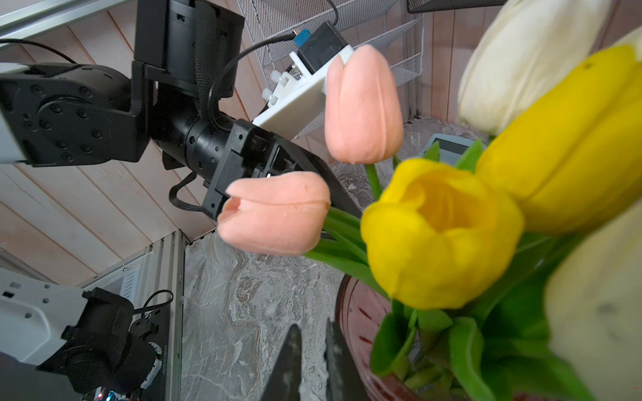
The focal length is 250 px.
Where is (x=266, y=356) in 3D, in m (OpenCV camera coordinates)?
(-0.078, 0.205, 0.346)

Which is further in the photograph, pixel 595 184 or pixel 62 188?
pixel 62 188

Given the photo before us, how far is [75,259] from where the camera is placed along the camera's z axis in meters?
0.55

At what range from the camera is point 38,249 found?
0.51m

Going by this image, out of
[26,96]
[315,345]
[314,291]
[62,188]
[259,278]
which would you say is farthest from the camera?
[62,188]

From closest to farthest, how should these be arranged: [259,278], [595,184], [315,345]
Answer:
[595,184]
[315,345]
[259,278]

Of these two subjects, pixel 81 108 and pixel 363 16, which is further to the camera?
pixel 363 16

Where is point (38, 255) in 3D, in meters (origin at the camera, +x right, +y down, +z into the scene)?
(-0.616, 0.113, 0.518)

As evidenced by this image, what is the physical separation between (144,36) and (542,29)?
0.701ft

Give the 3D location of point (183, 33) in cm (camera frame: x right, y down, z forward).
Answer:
(-9.4, -10.7, 16.4)

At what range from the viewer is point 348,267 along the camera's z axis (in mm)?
124

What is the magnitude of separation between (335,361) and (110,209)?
0.67 m

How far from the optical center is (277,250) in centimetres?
9.3

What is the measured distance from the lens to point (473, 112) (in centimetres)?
9.2

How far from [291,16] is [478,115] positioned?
55.1 centimetres

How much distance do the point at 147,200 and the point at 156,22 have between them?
514mm

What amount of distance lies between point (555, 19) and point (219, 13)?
18.2 centimetres

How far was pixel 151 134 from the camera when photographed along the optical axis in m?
0.19

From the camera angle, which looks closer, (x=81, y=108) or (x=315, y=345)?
(x=81, y=108)

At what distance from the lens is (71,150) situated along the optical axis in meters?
0.17

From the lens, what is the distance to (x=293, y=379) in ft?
0.25

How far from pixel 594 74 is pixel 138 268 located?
717 millimetres

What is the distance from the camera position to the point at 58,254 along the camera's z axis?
532mm
